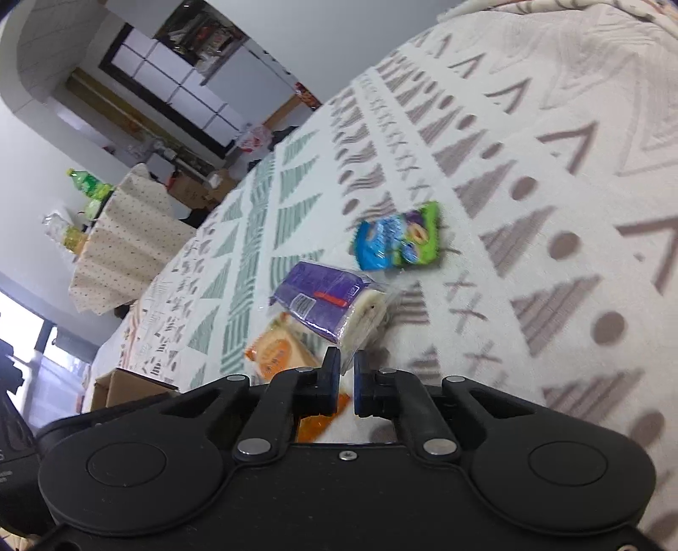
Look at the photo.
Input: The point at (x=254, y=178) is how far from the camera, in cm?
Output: Somewhere near 50.7 centimetres.
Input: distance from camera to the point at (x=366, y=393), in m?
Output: Roughly 0.093 metres.
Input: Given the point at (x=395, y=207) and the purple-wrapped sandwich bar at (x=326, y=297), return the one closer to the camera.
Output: The purple-wrapped sandwich bar at (x=326, y=297).
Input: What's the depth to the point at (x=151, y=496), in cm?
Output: Approximately 3.6 centimetres.
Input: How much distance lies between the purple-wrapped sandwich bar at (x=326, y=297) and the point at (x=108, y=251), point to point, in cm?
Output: I get 96.9 centimetres.
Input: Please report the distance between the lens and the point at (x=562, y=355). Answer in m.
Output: About 0.105 metres.
